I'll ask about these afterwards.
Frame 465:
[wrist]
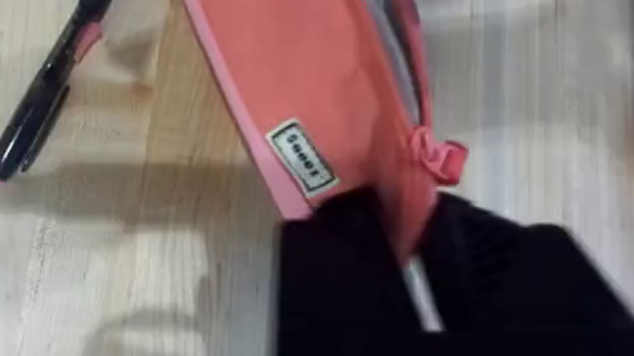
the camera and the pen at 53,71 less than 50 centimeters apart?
Yes.
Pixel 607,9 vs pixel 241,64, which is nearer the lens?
pixel 241,64
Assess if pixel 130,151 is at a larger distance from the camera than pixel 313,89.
Yes.
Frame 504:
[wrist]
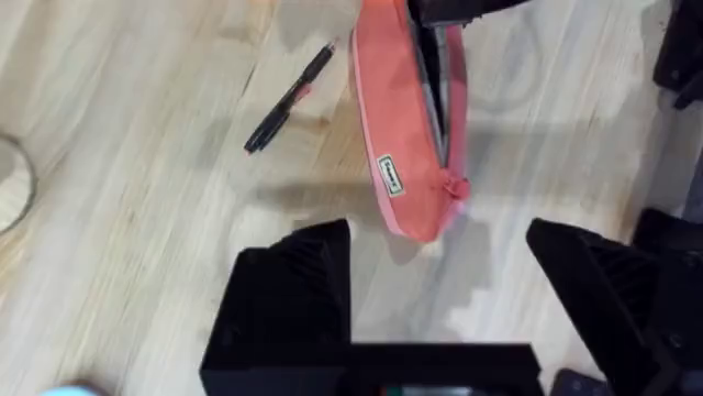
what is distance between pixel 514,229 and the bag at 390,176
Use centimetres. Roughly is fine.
15
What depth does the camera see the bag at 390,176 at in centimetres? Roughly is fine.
34
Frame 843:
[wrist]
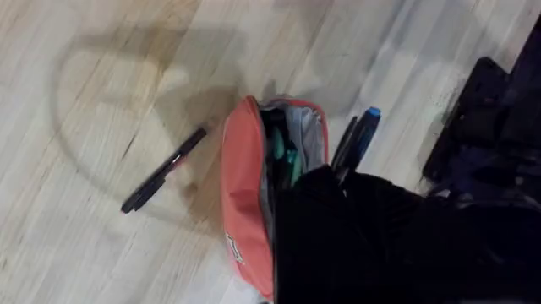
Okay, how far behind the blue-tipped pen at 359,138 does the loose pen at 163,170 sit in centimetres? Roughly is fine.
16
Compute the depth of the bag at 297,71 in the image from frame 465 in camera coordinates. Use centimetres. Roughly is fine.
19
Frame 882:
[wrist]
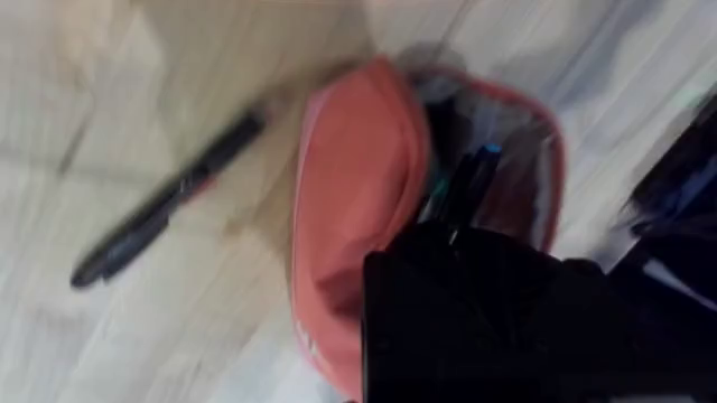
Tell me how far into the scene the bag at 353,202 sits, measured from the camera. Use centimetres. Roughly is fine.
18
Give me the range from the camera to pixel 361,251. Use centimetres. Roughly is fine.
18
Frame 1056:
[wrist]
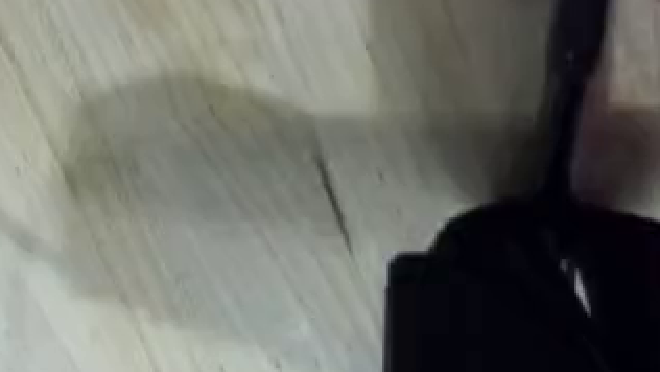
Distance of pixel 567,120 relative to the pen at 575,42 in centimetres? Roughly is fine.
2
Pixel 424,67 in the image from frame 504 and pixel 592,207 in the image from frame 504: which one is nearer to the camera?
pixel 424,67 in the image from frame 504
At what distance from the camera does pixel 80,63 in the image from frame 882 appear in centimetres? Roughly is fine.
17
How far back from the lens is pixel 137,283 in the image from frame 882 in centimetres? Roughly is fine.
23
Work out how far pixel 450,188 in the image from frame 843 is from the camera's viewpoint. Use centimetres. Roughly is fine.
48
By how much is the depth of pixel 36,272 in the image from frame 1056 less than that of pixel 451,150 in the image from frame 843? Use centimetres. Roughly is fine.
24
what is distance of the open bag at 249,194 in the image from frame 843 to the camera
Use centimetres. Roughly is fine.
32
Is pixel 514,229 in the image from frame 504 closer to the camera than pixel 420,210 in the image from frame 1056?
No.
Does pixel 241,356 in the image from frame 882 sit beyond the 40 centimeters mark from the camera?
No.
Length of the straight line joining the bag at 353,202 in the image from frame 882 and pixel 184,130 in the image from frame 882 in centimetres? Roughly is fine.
9
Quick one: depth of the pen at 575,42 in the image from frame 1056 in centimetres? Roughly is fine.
18
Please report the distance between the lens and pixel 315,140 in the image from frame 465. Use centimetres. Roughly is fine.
19
